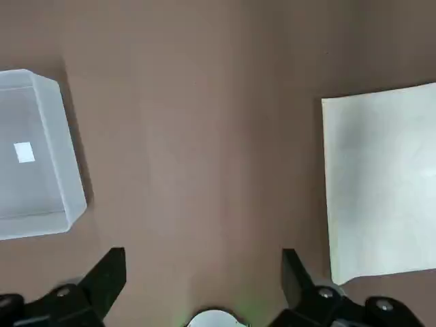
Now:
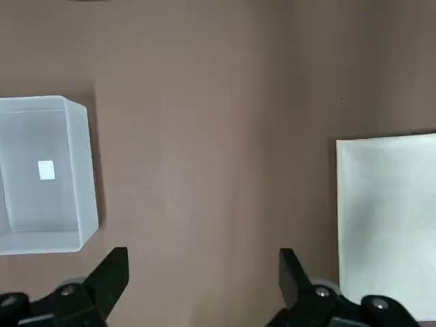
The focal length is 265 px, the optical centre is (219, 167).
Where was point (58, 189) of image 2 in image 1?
[39, 172]
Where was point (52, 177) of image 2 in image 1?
[32, 159]
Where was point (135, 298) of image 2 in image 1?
[132, 273]
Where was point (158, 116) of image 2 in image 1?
[135, 87]
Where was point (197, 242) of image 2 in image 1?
[187, 213]
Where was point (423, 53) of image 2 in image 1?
out of view
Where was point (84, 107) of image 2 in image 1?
[55, 82]
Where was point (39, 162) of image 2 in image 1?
[15, 144]
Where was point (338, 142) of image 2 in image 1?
[323, 101]
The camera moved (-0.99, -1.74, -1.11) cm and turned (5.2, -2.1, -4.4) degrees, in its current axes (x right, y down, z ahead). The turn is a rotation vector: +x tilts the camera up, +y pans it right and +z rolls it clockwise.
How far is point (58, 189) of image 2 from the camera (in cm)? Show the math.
Same point in image 1: (39, 172)
Lens distortion: small
With the camera's turn undone = (39, 172) rotated by (-5.2, 2.1, 4.4) degrees = (51, 183)
Disparity in x = 51 - 58 = -7 px, too small to triangulate
Depth ~ 63.7 cm
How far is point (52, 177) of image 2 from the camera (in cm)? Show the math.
Same point in image 1: (32, 159)
Lens distortion: small
With the camera's turn undone = (32, 159) rotated by (-5.2, 2.1, 4.4) degrees = (47, 169)
Disparity in y = 169 - 177 = -8 px, too small to triangulate
Depth ~ 63.3 cm
